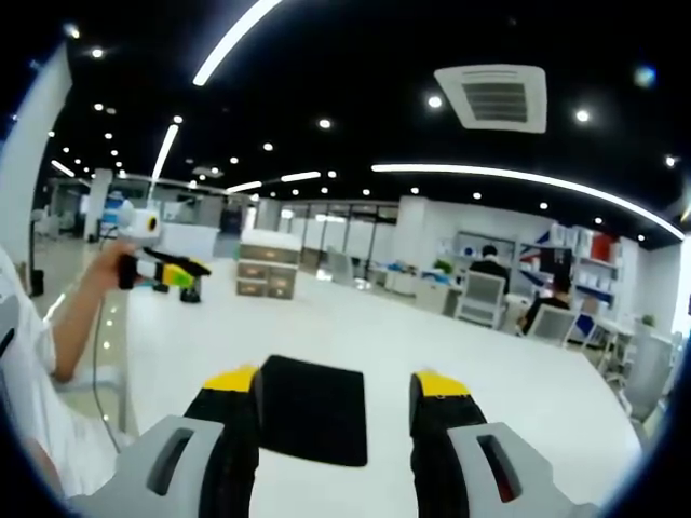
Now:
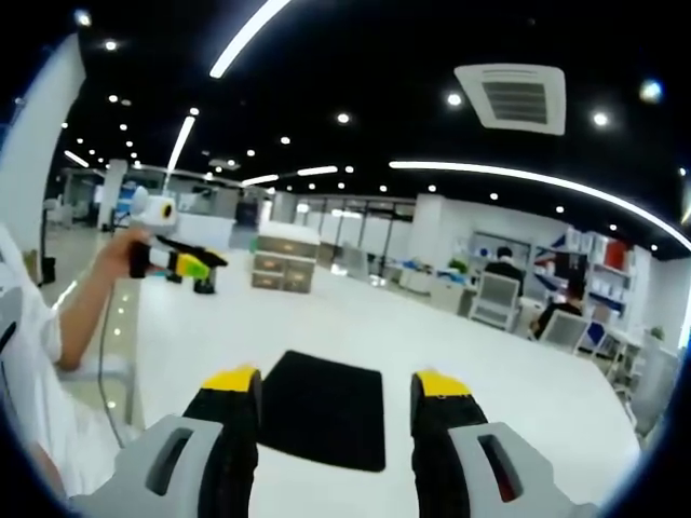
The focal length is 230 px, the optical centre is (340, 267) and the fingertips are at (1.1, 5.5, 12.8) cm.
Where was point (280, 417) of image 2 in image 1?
[276, 418]
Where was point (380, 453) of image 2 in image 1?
[363, 449]
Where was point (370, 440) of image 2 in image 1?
[354, 437]
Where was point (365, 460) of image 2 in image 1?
[349, 456]
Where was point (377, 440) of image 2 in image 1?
[360, 437]
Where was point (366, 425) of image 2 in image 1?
[350, 423]
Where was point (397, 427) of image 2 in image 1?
[383, 425]
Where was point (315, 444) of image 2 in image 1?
[304, 442]
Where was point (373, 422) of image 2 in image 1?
[356, 420]
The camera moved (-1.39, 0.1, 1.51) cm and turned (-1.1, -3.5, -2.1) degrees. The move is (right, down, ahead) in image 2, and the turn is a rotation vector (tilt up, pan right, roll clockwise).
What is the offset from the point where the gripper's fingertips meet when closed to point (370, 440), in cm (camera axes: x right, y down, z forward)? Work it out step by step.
In image 1: (354, 437)
Lens distortion: too large to triangulate
Depth by eye: about 24.8 cm
Right of the camera: about 4.2 cm
Down from the camera: about 24.0 cm
From the fingertips = (right, down, depth) - fingertips = (4.2, 24.0, 24.8) - (1.1, 5.5, 12.8) = (3.1, 18.5, 12.0) cm
Between the fingers? no
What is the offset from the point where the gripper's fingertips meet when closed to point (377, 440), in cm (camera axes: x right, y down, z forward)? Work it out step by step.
In image 1: (360, 437)
Lens distortion: too large to triangulate
Depth by eye: about 24.9 cm
Right of the camera: about 5.2 cm
Down from the camera: about 24.2 cm
From the fingertips = (right, down, depth) - fingertips = (5.2, 24.2, 24.9) - (1.1, 5.5, 12.8) = (4.1, 18.7, 12.1) cm
Between the fingers? no
